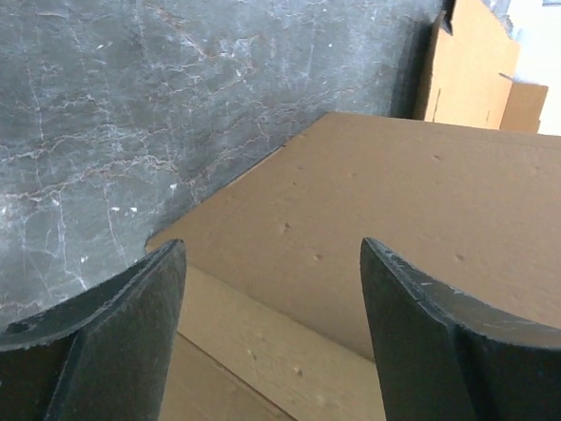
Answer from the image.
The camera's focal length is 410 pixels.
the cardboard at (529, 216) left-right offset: 0.117 m right
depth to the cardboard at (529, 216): 0.186 m
